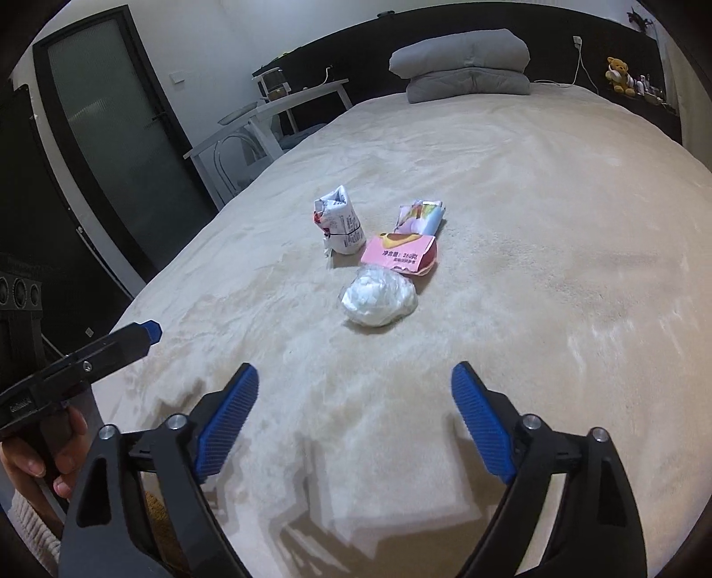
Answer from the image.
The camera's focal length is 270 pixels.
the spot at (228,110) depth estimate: 1.41 meters.
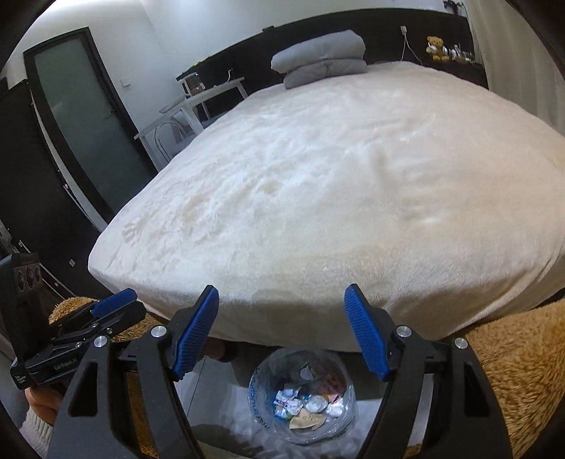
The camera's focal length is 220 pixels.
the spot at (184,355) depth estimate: 0.07 meters.
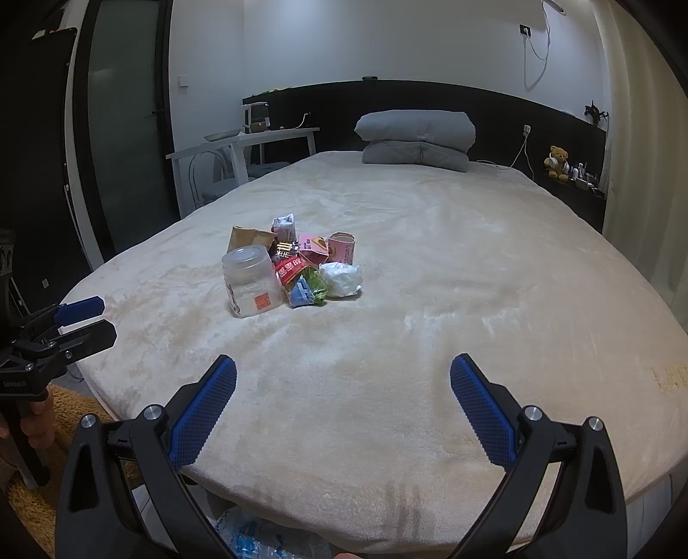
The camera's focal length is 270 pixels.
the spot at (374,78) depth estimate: 1.48 meters.
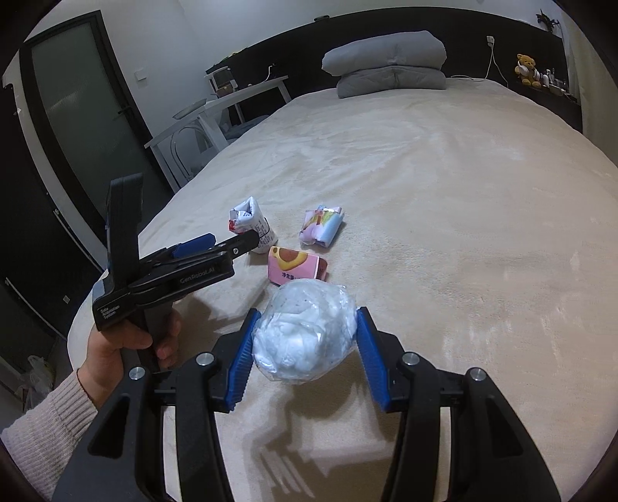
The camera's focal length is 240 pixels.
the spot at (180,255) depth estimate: 0.24 meters.
